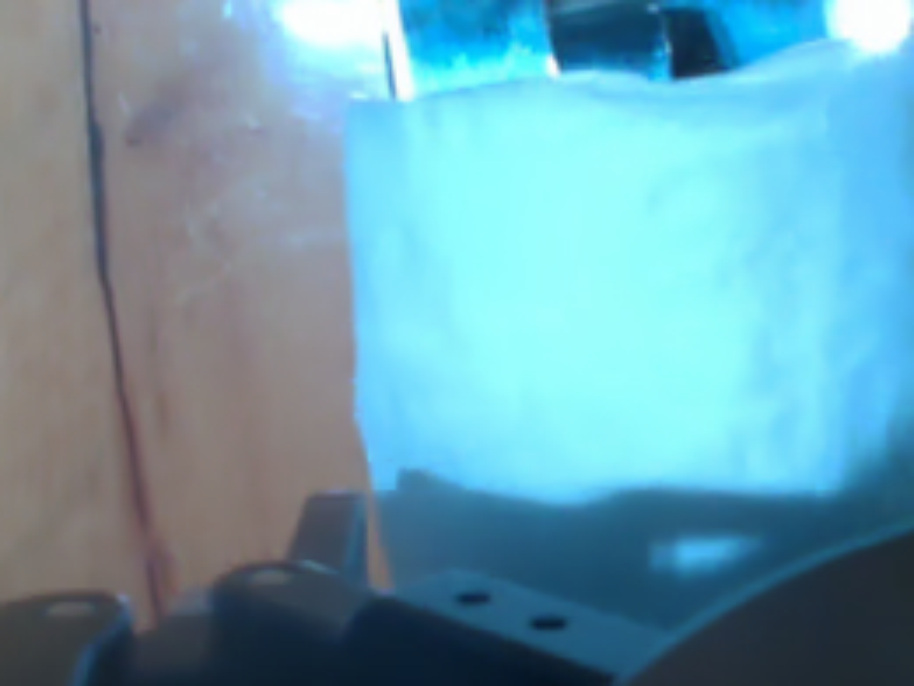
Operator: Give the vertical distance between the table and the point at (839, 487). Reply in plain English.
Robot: It's 11 cm up.
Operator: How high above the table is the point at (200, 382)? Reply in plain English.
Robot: Its height is 0 cm.
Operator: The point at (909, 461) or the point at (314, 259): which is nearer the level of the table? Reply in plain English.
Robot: It's the point at (314, 259).
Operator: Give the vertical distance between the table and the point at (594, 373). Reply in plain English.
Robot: Its height is 12 cm.
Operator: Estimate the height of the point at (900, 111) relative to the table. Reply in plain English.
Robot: Its height is 9 cm.
